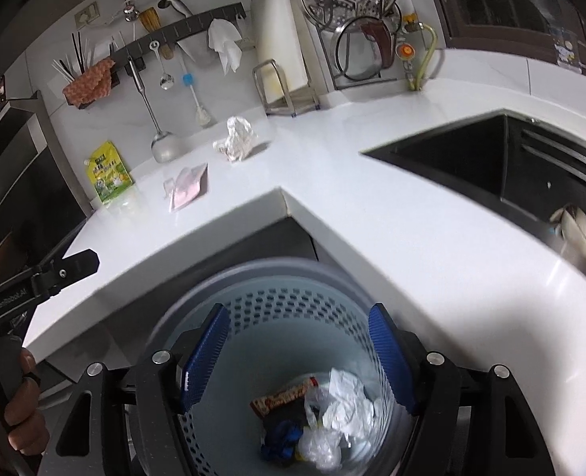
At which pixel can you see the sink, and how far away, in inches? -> (497, 170), 13.8 inches
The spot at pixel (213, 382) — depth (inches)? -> Roughly 11.4 inches.
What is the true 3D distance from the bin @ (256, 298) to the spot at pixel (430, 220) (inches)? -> Roughly 8.3 inches.
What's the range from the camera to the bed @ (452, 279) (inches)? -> I can't spot any bed.
